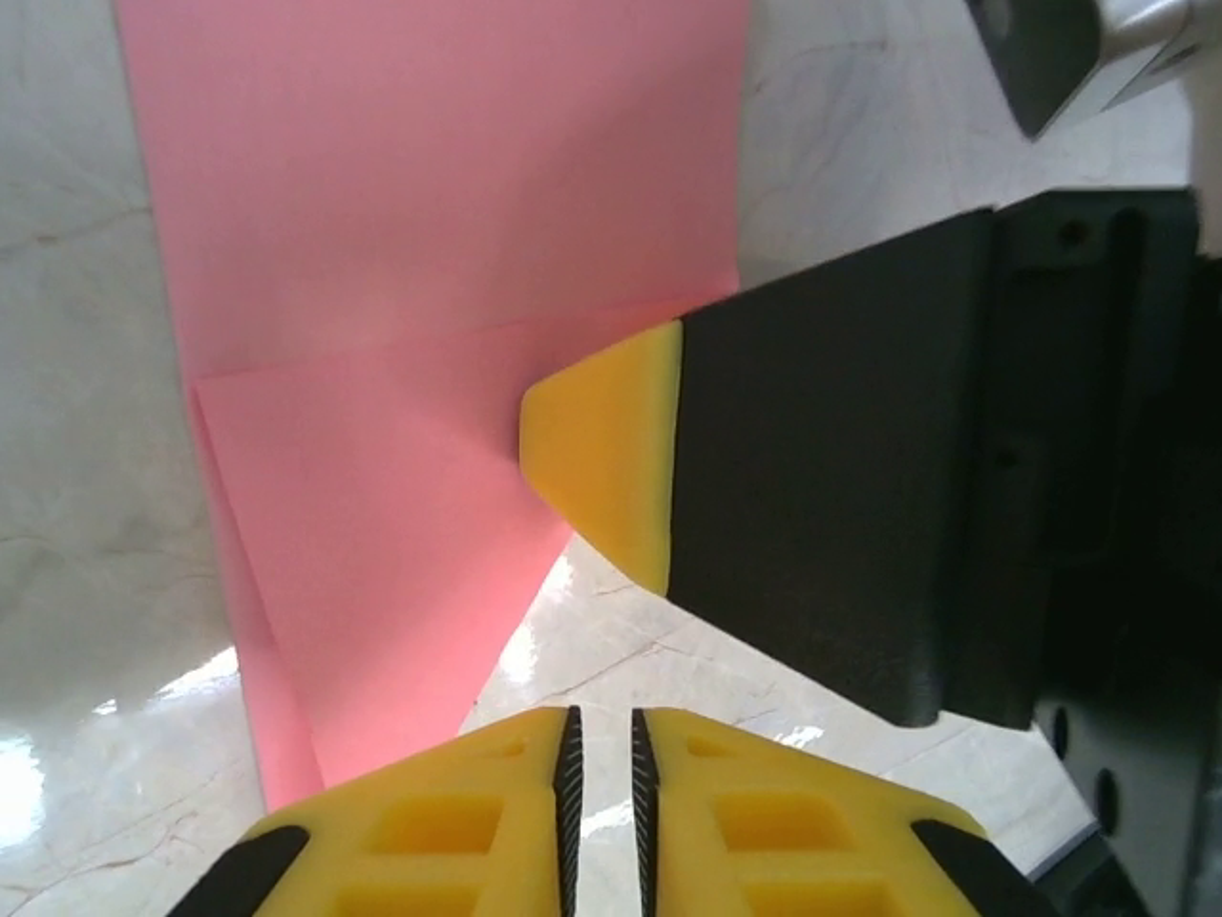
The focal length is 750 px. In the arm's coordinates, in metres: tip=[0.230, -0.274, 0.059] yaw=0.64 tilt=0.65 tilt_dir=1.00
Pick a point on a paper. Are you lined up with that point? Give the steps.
Paper: pixel (440, 211)
Spot straight below the gripper: (457, 620)
Gap right in the image: about 0.000 m
Gap up in the image: about 0.066 m
Image right, in the arm's axes = (cos(yaw), sin(yaw)) = (cos(0.64), sin(0.64)) = (0.802, 0.597)
Image up, in the arm's axes = (-sin(yaw), cos(yaw)) = (-0.597, 0.802)
Move = gap right * image right + gap up * image up = 0.000 * (0.802, 0.597) + 0.066 * (-0.597, 0.802) = (-0.039, 0.053) m
Target = tip + move = (0.230, -0.274) + (-0.039, 0.053) = (0.191, -0.221) m
Distance to move = sqrt((-0.039)^2 + 0.053^2) = 0.066 m
Lined up (within 0.02 m)? 0.066 >= 0.02, so no
